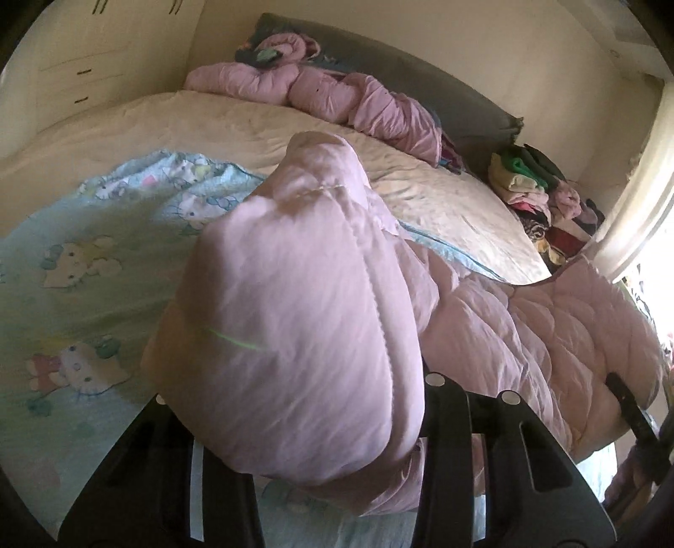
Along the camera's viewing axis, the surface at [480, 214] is 88.4 centimeters out.
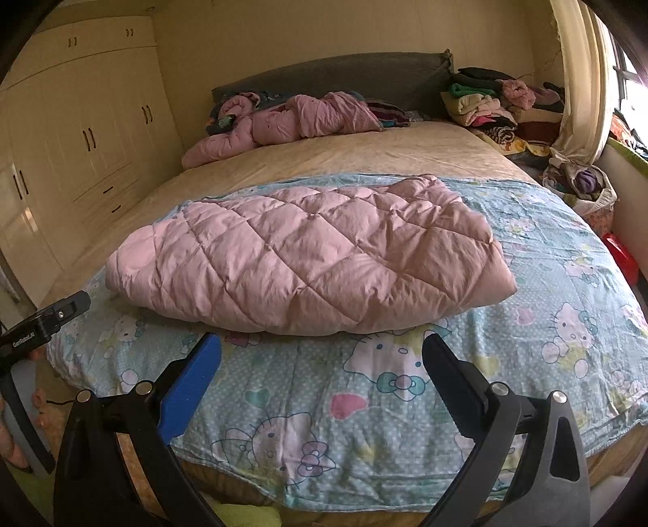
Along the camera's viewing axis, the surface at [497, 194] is 49.4 centimeters out.
